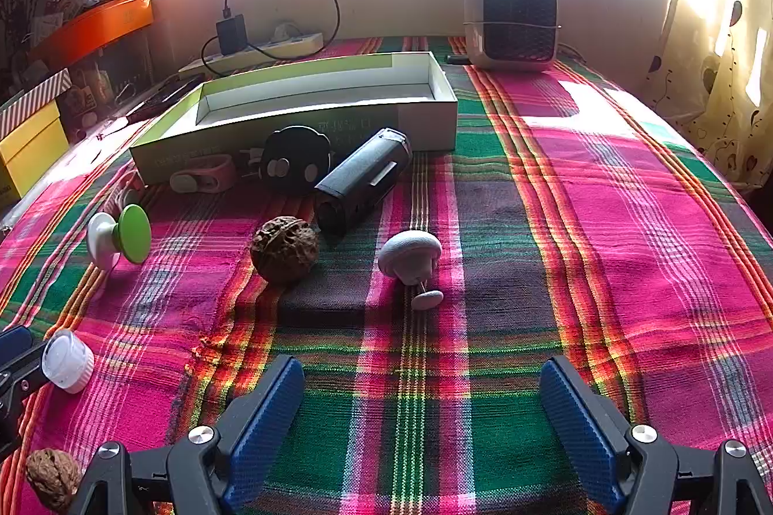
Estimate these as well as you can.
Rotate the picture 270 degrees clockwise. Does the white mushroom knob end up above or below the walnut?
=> Above
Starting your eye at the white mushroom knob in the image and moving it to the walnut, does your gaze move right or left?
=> Left
